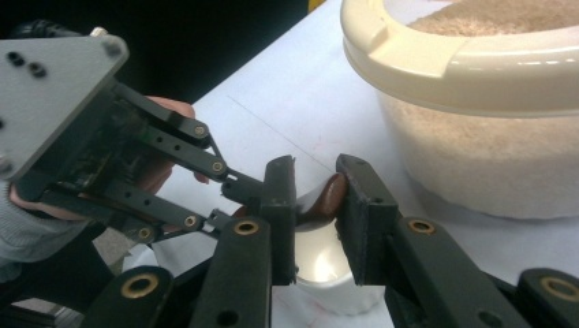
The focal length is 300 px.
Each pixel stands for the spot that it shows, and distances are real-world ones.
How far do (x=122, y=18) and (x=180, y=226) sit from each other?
109.7 cm

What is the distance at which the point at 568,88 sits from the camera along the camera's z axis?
0.334 feet

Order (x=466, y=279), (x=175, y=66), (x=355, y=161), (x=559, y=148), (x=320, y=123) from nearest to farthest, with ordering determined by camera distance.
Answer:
(x=466, y=279), (x=355, y=161), (x=559, y=148), (x=320, y=123), (x=175, y=66)

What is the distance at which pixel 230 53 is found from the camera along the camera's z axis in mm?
1246

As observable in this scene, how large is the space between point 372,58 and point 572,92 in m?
0.08

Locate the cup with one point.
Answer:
(321,263)

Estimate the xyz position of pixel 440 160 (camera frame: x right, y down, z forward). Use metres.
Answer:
(0.093, -0.002, 0.181)

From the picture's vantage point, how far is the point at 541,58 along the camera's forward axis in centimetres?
10.2

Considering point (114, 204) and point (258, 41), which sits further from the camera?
point (258, 41)

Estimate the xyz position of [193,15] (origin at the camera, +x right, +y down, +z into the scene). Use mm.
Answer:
(-356, -550, 1098)

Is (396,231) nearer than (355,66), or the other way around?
(396,231)

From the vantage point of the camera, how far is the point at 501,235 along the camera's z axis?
20.7 centimetres

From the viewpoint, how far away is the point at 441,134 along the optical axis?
174 mm

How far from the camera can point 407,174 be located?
269 millimetres

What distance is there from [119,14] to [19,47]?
3.540 feet

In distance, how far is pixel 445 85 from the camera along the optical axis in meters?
0.12

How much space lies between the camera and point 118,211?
149 millimetres

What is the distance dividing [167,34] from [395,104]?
3.647ft
